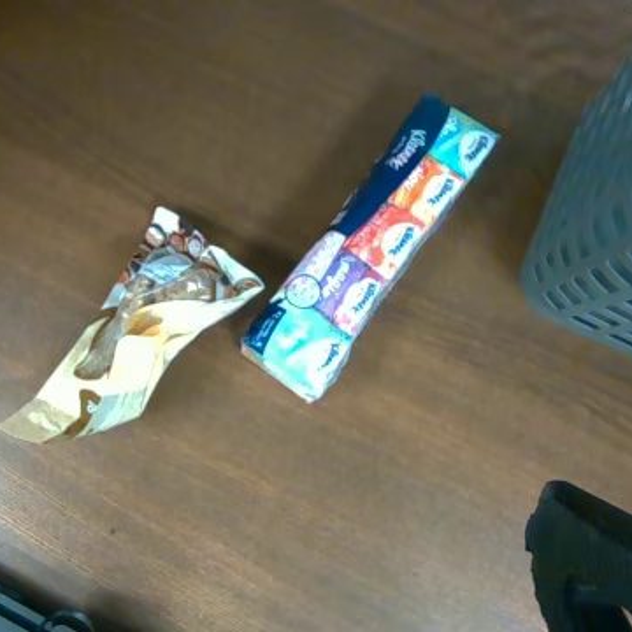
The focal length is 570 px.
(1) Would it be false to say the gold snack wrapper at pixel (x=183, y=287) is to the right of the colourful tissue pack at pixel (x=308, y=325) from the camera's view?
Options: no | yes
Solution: yes
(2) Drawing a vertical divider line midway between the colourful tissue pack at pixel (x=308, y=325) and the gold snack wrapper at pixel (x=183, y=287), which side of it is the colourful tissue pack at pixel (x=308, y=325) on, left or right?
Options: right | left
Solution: right
